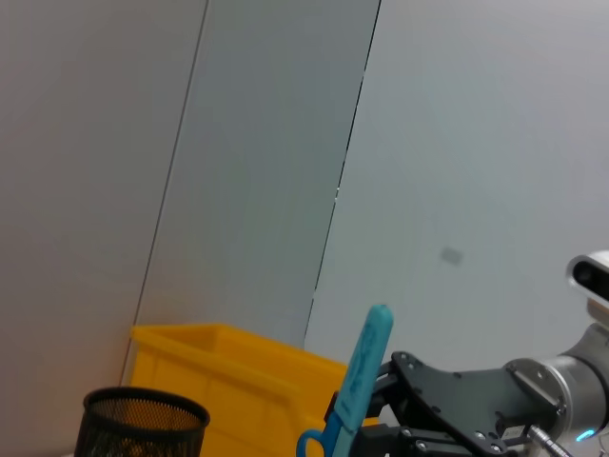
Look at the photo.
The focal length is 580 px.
**Depth to point (422, 260), please. Give it in centimeters. Tell me briefly.**
87.8 cm from the camera.

**What distance separates point (76, 197) from the camera? Give it in centimeters. Answer in a sentence.**
That's 48.7 cm.

**How much distance separates the camera from the trash can located at (239, 366)? Give it in centimeters. Tell me briefly.**
Looks like 48.6 cm.

**Who's farther from the camera here, point (127, 293) or point (482, 315)? Answer in a sentence.**
That would be point (482, 315).

**Between point (203, 227) and point (275, 219), which is further from where the shot was taken? Tell me briefly.**
Farther: point (275, 219)

**Is point (276, 203) at less than 100 cm from the camera?**
Yes.

**In three-dimensional space, how far apart are the trash can located at (239, 366) and point (482, 315)? Give it in centimeters. Answer in a sentence.**
It comes to 46.9 cm.

**What's the distance between point (203, 227) and point (276, 203)? Give it in centimeters. Tell me briefly.**
Straight line: 15.4 cm.

